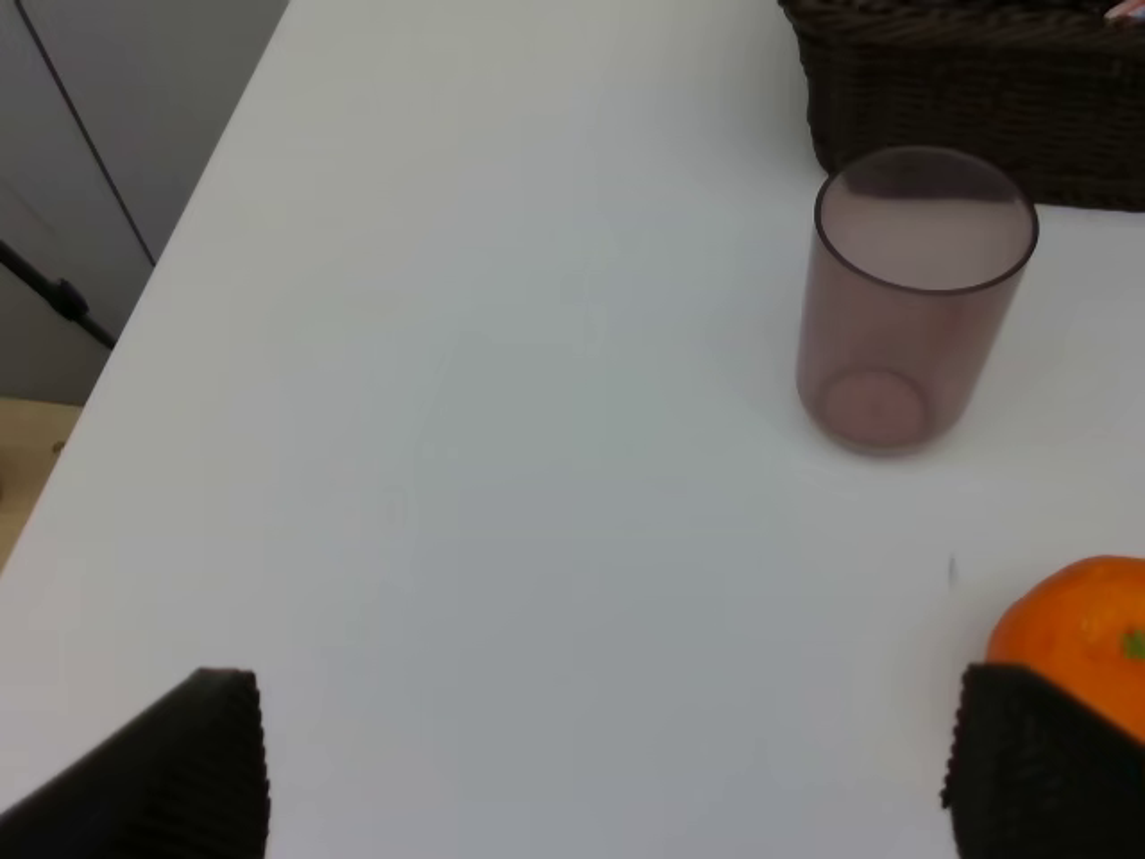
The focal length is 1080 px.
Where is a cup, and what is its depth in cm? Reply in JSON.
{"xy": [913, 296], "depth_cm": 30.9}
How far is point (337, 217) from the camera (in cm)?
46.8
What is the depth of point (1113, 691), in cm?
27.9
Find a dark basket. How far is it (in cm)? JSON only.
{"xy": [984, 92], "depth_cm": 39.0}
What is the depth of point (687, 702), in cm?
34.3
